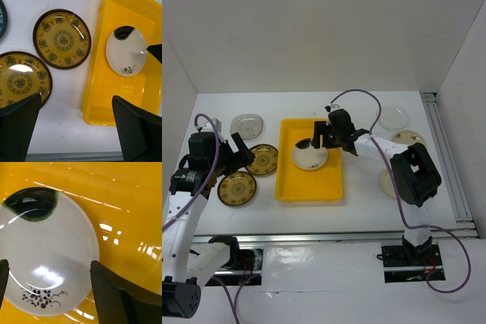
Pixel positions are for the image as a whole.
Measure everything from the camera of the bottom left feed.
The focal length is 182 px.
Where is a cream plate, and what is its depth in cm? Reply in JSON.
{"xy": [43, 247], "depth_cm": 22.1}
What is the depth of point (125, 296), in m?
0.076
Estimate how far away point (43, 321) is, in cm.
23.2
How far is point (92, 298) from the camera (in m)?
0.207
